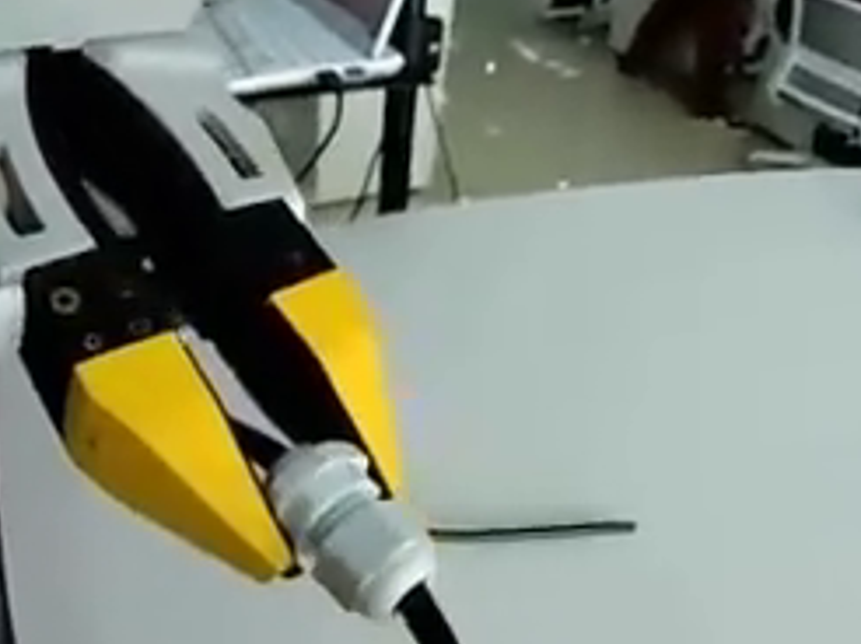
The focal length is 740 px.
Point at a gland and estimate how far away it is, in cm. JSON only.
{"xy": [351, 526], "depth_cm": 12.3}
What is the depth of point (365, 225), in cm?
64.5
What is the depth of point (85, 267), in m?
0.126
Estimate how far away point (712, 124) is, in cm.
326.1
